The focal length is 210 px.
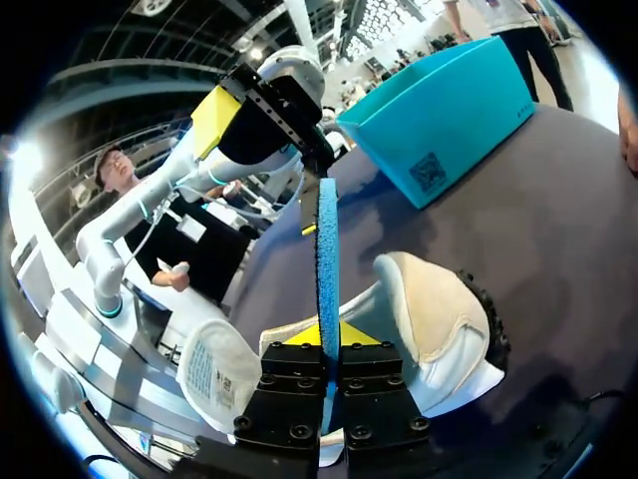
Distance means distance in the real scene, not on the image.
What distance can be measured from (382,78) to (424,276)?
298.99 inches

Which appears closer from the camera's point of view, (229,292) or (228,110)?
(228,110)

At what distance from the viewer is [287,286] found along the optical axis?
43.3 centimetres

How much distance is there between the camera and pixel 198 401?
0.072 metres

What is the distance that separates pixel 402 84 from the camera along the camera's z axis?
1.419ft

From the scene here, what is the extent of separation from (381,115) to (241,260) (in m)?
0.884

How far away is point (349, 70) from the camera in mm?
5118

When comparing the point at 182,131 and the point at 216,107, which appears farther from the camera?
the point at 182,131

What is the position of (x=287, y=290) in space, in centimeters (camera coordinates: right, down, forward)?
(-9.4, 9.4, 42.0)

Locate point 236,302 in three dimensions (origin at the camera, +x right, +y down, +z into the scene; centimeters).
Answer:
(-33.5, 20.0, 65.7)

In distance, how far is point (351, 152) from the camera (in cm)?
73.1

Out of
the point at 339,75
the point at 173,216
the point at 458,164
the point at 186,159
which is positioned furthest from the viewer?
the point at 339,75

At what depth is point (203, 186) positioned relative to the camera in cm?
51.8

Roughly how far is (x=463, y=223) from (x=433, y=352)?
18.5 centimetres

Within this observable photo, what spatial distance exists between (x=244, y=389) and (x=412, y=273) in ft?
0.468

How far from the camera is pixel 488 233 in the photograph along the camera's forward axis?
17.0 cm

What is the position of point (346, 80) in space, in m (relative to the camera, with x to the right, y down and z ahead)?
(0.437, -5.411, 5.320)

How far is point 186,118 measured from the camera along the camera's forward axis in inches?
172.90

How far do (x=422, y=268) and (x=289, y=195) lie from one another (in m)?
2.886

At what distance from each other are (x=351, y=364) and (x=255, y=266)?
72.4 cm

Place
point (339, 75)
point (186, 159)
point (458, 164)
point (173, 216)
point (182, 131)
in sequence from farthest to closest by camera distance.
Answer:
point (339, 75)
point (182, 131)
point (173, 216)
point (186, 159)
point (458, 164)

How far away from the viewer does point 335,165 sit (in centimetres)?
77.9

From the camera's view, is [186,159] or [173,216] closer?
[186,159]
